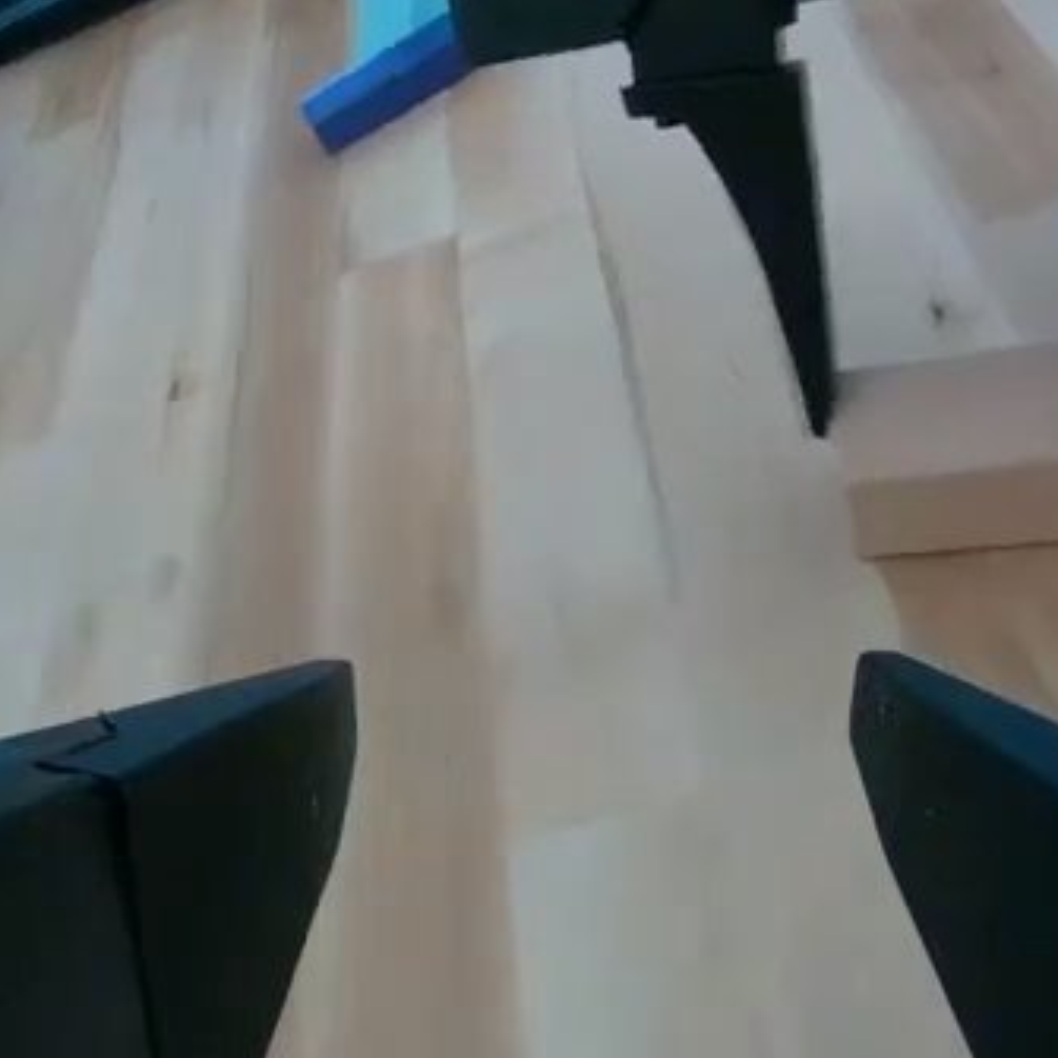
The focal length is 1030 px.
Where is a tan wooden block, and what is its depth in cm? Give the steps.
Pixel: (1012, 446)
Endpoints: (1007, 352), (1032, 540)
Size in the image = sqrt((1032 - 1007)^2 + (540 - 352)^2) = 190 px
True size ≈ 3.8 cm
Depth = focal length * true size / size in the image = 1030 * 3.8 / 190 = 20.6 cm
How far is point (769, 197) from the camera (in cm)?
18.8
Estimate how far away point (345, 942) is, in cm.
21.0
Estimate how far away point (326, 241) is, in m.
0.356
